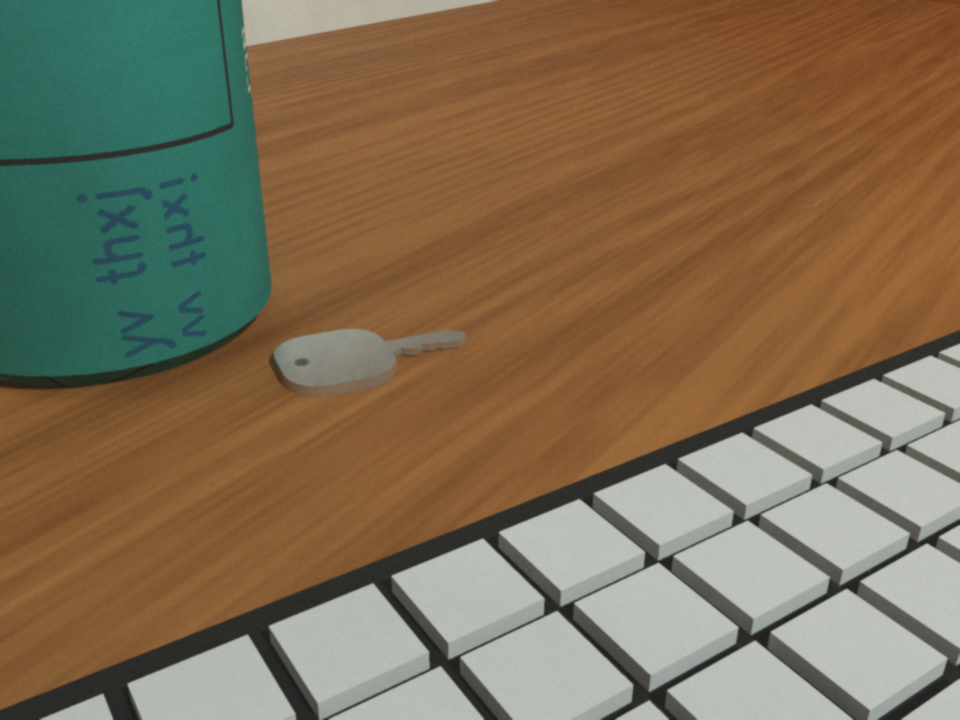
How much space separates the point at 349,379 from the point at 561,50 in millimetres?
457

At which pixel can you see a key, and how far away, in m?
(349, 359), 0.229 m

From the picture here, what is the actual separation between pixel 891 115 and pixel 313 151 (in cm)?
28.1

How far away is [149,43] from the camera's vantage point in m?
0.194

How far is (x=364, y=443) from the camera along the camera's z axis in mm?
202

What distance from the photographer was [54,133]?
191 mm

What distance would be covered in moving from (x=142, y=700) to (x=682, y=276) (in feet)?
0.676

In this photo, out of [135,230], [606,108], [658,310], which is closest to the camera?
[135,230]

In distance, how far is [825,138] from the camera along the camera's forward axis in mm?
426

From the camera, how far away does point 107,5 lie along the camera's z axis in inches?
7.32

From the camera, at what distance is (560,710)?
0.117m

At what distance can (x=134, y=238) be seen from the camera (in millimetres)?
207

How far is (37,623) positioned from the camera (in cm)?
15.4

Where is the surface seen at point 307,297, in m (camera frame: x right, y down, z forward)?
(-0.049, -0.018, 0.269)

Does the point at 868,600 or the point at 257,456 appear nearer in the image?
the point at 868,600

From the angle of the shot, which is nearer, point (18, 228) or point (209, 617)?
point (209, 617)

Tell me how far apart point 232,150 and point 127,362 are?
0.055 meters

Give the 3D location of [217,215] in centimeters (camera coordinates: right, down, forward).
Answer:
(-6.1, -3.4, 22.1)
